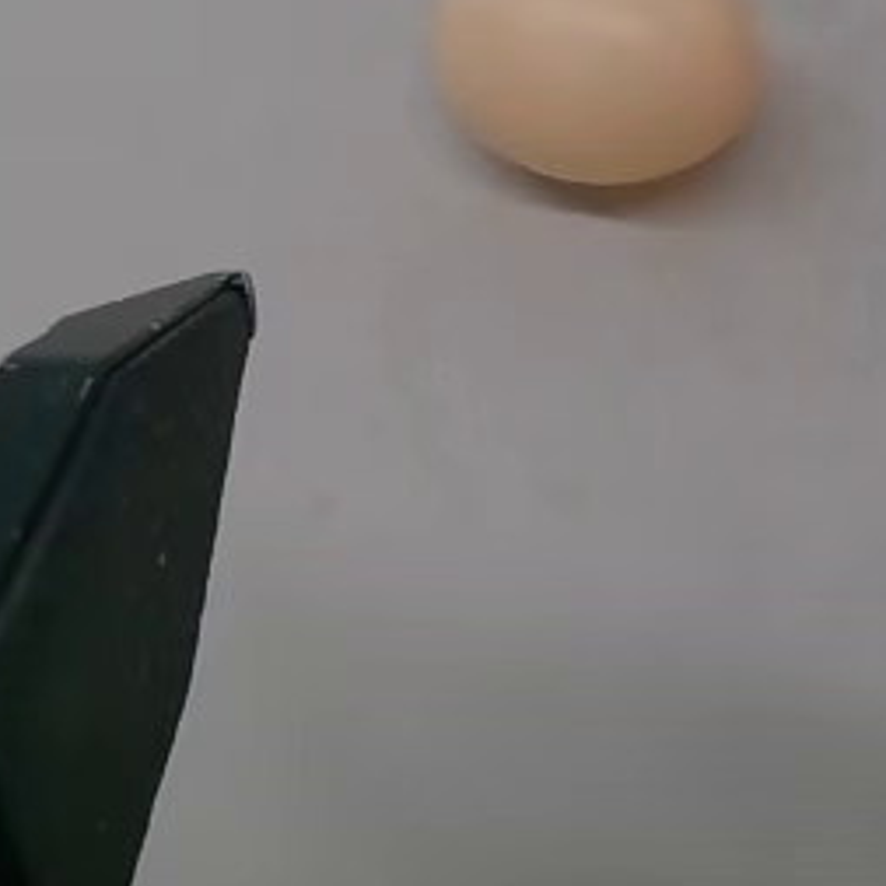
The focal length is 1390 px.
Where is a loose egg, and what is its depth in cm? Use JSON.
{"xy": [600, 47], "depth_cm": 18.0}
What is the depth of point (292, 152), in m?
0.210
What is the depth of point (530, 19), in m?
0.181
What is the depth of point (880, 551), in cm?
16.5
